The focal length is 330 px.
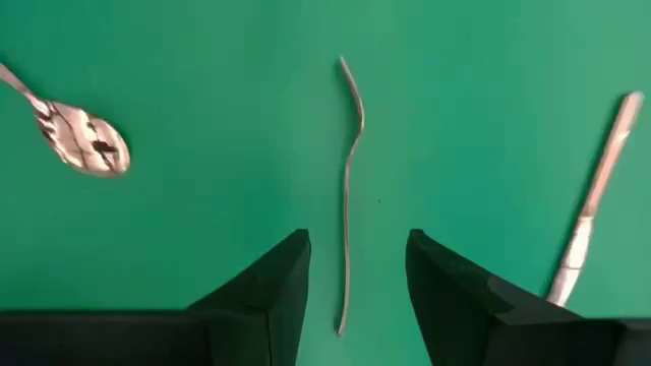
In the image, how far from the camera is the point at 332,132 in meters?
0.237

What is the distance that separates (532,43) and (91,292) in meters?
0.374

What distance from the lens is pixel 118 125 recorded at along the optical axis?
0.211 m

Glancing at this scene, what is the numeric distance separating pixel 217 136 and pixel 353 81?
104 millimetres

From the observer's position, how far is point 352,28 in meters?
0.238

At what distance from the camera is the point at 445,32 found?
0.822ft

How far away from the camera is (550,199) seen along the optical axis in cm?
27.1

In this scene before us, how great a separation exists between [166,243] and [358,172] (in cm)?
14.1

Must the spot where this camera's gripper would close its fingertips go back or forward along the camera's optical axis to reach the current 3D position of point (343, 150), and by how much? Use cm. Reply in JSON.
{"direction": "forward", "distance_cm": 13.0}

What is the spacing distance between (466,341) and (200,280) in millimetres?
196

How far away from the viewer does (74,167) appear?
0.205 metres

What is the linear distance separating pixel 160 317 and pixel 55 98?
0.238 metres

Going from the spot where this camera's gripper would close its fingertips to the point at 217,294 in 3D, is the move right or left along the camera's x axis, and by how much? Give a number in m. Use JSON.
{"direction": "left", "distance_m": 0.032}

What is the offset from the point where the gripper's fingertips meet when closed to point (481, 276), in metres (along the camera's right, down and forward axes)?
(0.024, 0.002, -0.036)

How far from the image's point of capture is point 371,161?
0.243 meters

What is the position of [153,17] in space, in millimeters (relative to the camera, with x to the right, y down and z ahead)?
(-114, -109, 213)

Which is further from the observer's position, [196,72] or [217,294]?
[196,72]

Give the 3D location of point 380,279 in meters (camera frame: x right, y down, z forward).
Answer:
(0.041, 0.071, 0.246)

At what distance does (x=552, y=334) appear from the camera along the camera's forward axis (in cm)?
4.5

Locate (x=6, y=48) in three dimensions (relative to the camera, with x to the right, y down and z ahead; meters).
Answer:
(-0.195, -0.083, 0.199)

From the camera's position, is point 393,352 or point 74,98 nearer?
point 74,98

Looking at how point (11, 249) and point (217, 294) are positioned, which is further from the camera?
point (11, 249)

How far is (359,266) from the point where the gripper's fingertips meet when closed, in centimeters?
14.1

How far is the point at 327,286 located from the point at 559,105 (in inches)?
9.49

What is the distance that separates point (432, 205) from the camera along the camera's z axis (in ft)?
0.827
